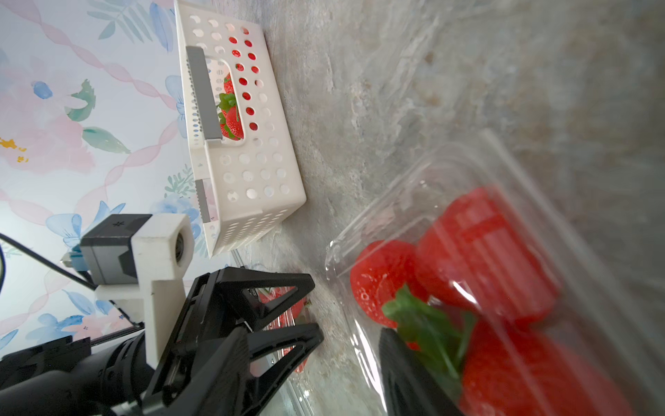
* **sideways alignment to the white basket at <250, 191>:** 2.3 inches to the left
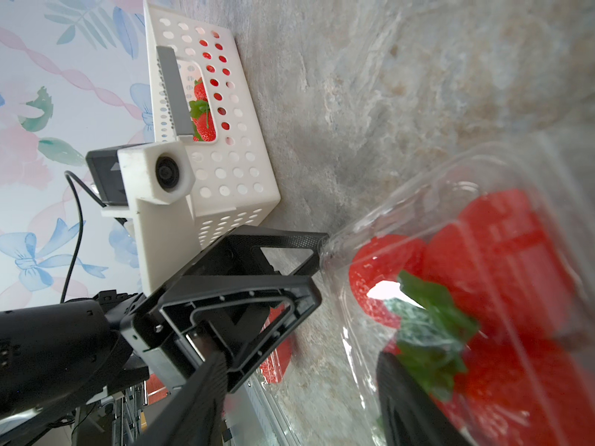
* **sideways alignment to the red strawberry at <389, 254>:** 1.3 inches to the right
